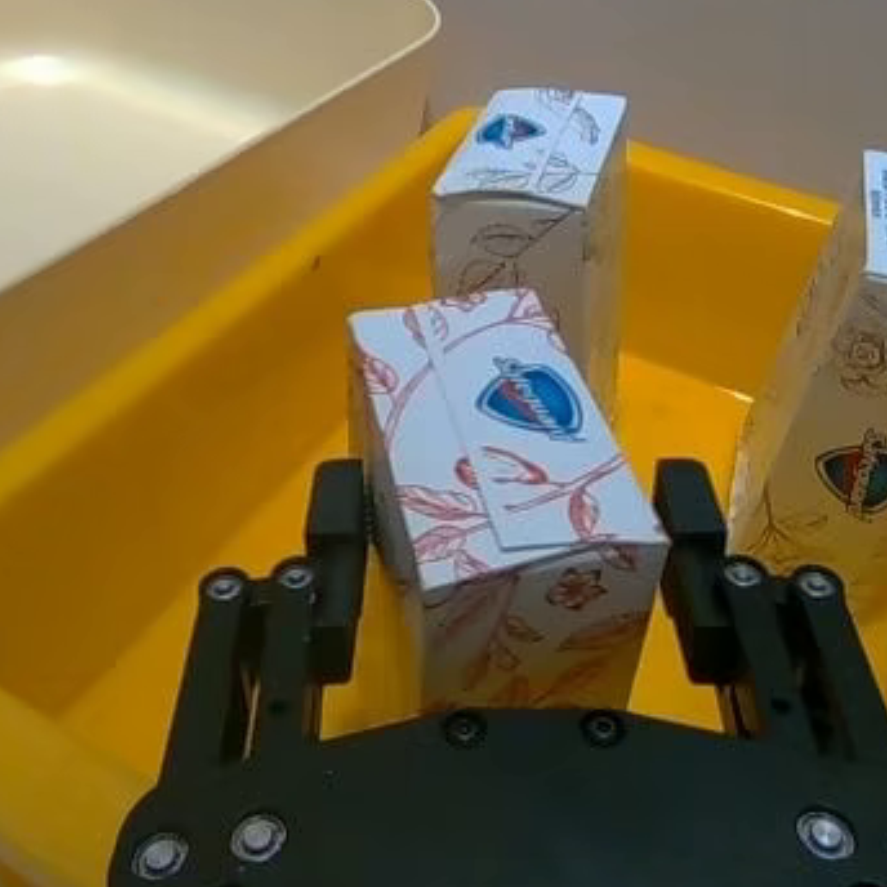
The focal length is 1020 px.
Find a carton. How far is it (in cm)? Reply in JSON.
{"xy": [524, 542], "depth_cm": 13.7}
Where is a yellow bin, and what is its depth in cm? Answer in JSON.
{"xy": [9, 633], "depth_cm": 18.9}
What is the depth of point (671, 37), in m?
0.36
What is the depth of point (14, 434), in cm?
23.2
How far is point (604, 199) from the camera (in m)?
0.23
